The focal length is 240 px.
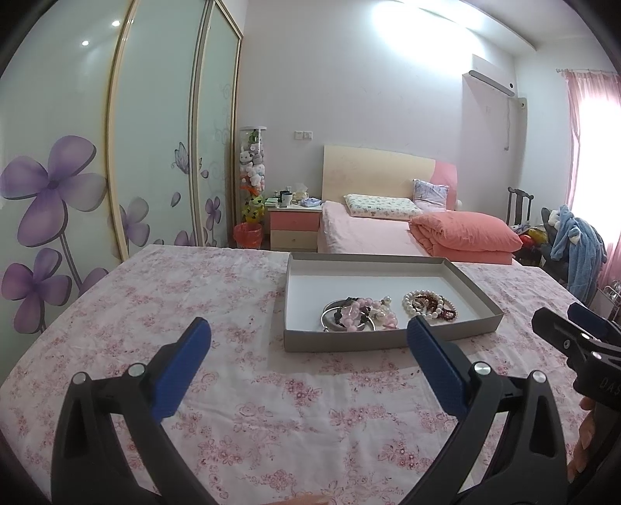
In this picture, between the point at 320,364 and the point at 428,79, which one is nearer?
the point at 320,364

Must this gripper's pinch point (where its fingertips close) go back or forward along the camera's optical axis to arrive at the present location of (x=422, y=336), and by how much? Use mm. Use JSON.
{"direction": "back", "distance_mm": 39}

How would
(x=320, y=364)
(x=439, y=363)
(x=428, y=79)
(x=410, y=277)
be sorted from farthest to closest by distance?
1. (x=428, y=79)
2. (x=410, y=277)
3. (x=320, y=364)
4. (x=439, y=363)

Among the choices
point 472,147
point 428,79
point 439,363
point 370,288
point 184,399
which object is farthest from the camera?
point 472,147

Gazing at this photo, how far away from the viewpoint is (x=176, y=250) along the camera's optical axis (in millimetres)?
490

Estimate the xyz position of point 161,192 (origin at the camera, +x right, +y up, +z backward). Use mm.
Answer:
(-792, 328, -1071)

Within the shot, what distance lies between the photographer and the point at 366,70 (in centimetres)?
181.3

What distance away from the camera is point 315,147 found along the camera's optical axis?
84.12 inches

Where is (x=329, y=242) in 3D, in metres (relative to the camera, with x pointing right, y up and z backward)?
(0.126, 0.071, -1.516)

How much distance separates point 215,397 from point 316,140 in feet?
7.480

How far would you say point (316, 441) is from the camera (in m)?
0.157

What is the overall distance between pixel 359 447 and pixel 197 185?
161.8cm

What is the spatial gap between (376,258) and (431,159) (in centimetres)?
224.8

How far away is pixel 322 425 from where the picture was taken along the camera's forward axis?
6.80 inches

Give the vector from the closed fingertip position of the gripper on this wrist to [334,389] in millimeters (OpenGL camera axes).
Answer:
(25, -102, -82)

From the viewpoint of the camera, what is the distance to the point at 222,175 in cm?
192.7

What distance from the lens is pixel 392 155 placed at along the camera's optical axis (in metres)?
2.107

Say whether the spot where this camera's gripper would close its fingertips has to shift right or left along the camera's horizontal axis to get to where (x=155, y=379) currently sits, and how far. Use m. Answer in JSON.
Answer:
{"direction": "left", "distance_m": 0.050}

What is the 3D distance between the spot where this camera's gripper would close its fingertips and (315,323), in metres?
0.185

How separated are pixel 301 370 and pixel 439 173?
8.357 ft

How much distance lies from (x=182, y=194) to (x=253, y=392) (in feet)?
4.637

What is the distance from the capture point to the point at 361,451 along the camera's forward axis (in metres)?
0.147

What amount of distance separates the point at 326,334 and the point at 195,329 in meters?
0.176

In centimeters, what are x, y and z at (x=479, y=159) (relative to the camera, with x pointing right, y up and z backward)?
(199.5, 110.2, -211.5)

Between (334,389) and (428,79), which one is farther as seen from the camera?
(428,79)

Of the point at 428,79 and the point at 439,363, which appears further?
the point at 428,79

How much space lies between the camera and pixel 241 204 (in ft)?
7.156
